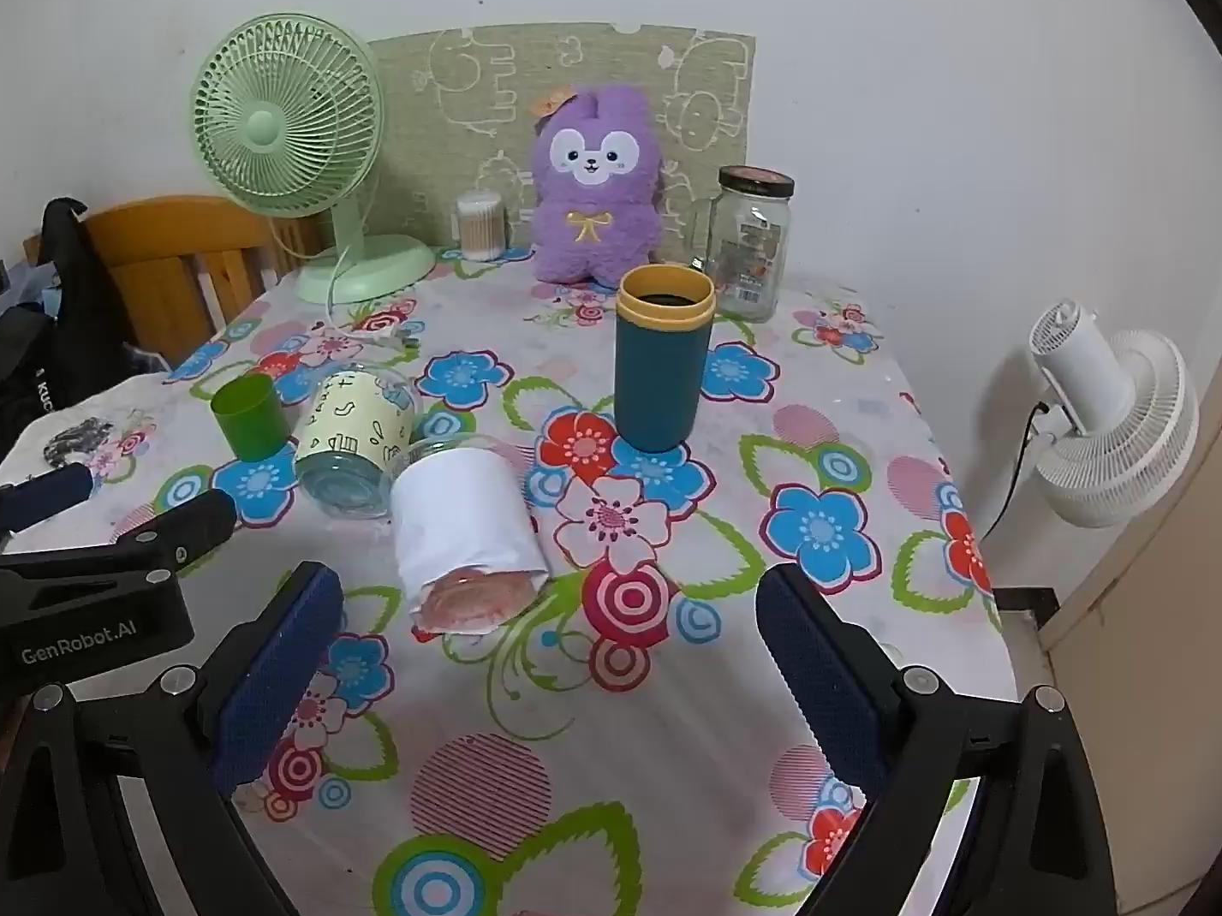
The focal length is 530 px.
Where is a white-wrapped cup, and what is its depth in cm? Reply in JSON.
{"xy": [467, 554], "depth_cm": 21.6}
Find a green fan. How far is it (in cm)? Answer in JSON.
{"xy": [287, 113], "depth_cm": 37.4}
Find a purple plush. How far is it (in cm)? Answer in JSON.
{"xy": [596, 156], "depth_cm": 48.4}
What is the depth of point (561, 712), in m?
0.212
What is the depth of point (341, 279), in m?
0.546
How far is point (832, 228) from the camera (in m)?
0.537
